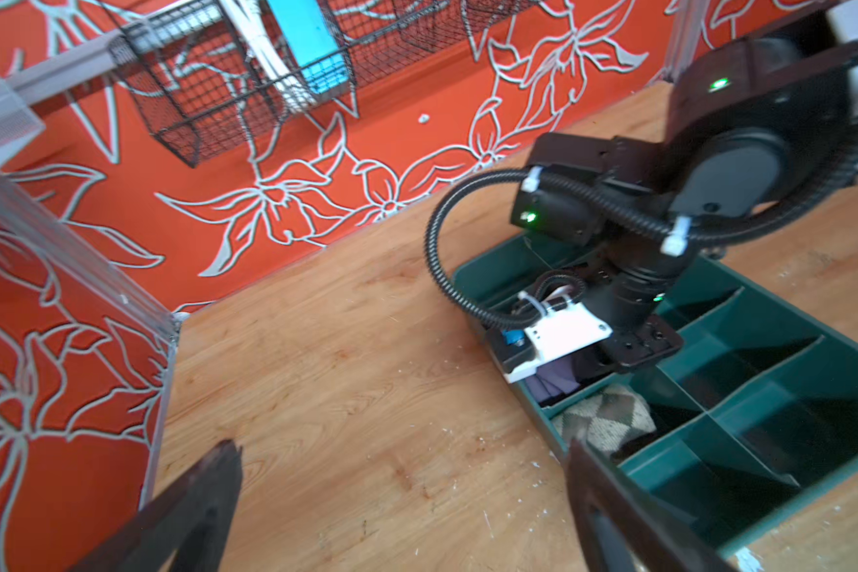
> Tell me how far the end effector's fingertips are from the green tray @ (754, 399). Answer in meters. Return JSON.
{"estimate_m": 0.419}
